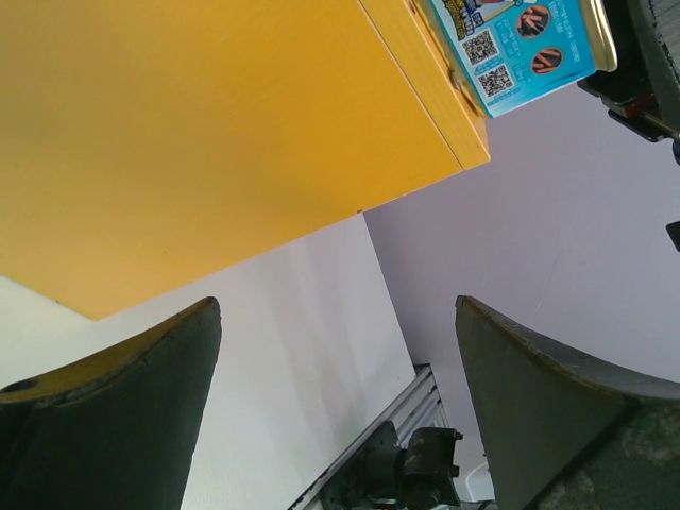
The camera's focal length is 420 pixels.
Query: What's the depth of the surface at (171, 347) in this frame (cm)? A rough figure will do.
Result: 11 centimetres
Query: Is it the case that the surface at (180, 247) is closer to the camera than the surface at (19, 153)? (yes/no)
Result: No
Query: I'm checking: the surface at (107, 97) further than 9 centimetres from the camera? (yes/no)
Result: Yes
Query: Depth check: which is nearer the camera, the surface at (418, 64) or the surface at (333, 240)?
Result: The surface at (418, 64)
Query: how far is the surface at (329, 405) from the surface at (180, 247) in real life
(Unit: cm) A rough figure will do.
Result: 40 centimetres
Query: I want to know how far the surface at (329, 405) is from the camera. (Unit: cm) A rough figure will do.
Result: 58 centimetres
